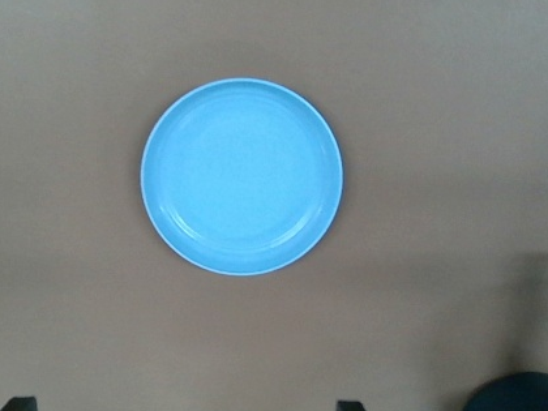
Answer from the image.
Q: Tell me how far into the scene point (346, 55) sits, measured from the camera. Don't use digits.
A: forty-nine centimetres
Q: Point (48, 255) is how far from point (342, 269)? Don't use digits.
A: thirty-two centimetres
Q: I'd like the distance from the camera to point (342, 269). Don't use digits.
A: fifty-five centimetres
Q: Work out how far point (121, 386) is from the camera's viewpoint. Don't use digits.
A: fifty-seven centimetres
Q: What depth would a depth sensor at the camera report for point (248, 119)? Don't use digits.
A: fifty centimetres
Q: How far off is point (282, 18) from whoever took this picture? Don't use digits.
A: forty-eight centimetres
